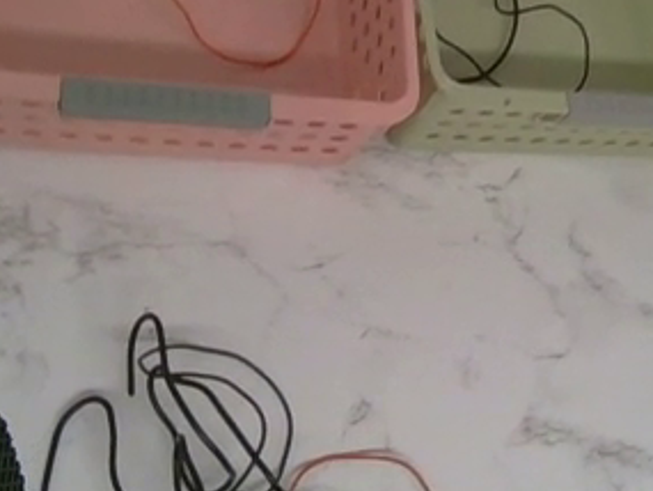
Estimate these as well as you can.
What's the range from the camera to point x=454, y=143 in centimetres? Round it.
~45 centimeters
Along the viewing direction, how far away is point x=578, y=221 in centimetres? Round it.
~47 centimeters
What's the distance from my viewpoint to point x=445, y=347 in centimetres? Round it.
~43 centimeters
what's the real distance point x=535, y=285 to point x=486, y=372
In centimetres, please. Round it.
~5 centimeters
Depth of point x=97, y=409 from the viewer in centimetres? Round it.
~39 centimeters
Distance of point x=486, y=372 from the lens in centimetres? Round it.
~43 centimeters
